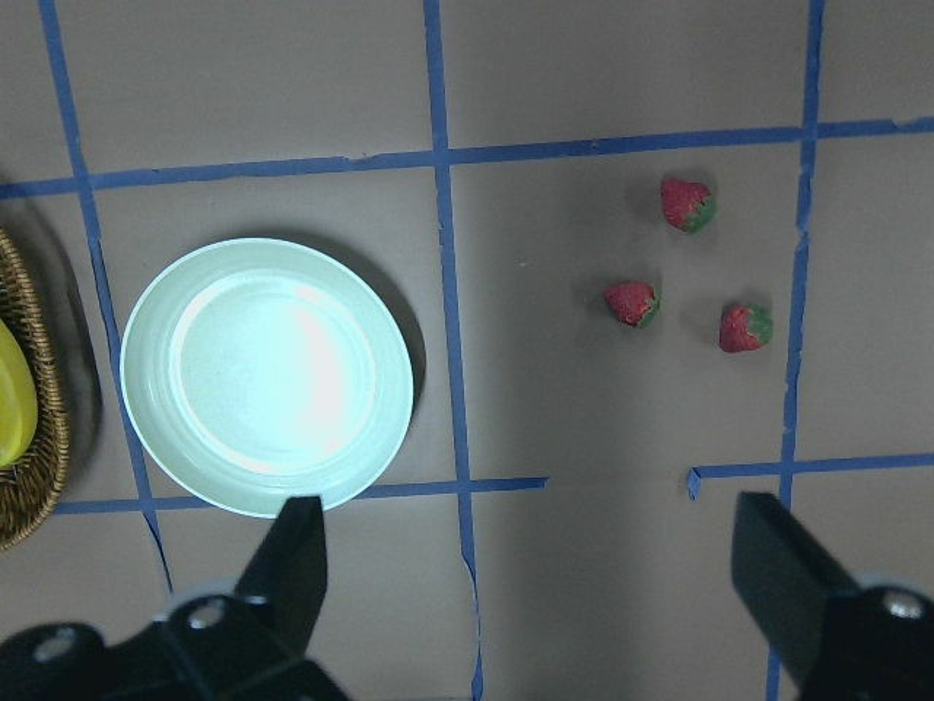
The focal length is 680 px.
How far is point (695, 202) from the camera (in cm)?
42.2
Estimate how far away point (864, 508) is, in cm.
51.2
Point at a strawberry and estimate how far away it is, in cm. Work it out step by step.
Position in the image: (689, 205)
Edge pixels: (663, 205), (715, 205)
Size in pixels = 715 - 663 = 52 px
True size ≈ 3.2 cm
Distance = focal length · true size / size in pixels = 680 · 3.2 / 52 = 41.8 cm
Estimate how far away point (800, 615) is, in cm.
11.4
